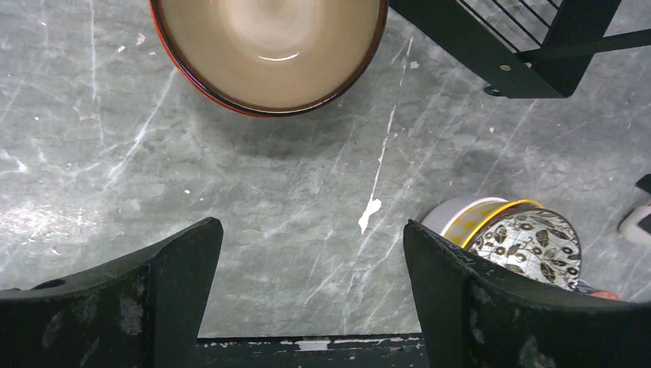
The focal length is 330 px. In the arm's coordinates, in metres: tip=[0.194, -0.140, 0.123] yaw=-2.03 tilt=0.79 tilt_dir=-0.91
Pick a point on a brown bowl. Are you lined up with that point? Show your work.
Brown bowl: at (272, 55)
Where the gripper would land if lowered vertically: (256, 181)
Offset right in the picture: about 0.005 m
Offset up in the picture: about 0.086 m
Picture right, in the arm's axes = (cos(yaw), sin(yaw)) = (cos(-2.03), sin(-2.03)) = (-0.443, -0.896)
Picture up, in the arm's axes = (-sin(yaw), cos(yaw)) = (0.896, -0.443)
Move = offset right * picture right + offset up * picture up = 0.005 * (-0.443, -0.896) + 0.086 * (0.896, -0.443) = (0.075, -0.043) m
New position = tip + move = (0.194, -0.140) + (0.075, -0.043) = (0.269, -0.183) m
Length of the move = sqrt(0.075^2 + (-0.043)^2) = 0.086 m
Lined up (within 0.02 m)? 0.086 >= 0.02, so no
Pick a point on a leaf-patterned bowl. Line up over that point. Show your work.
Leaf-patterned bowl: at (527, 241)
Where the gripper would land if lowered vertically: (256, 181)
Offset right in the picture: about 0.226 m
Offset up in the picture: about -0.059 m
Picture right, in the arm's axes = (cos(yaw), sin(yaw)) = (cos(-2.03), sin(-2.03)) = (-0.443, -0.896)
Picture up, in the arm's axes = (-sin(yaw), cos(yaw)) = (0.896, -0.443)
Move = offset right * picture right + offset up * picture up = 0.226 * (-0.443, -0.896) + (-0.059) * (0.896, -0.443) = (-0.153, -0.176) m
New position = tip + move = (0.194, -0.140) + (-0.153, -0.176) = (0.041, -0.316) m
Length of the move = sqrt((-0.153)^2 + (-0.176)^2) = 0.233 m
Lined up to begin with (within 0.02 m)? 0.233 >= 0.02, so no
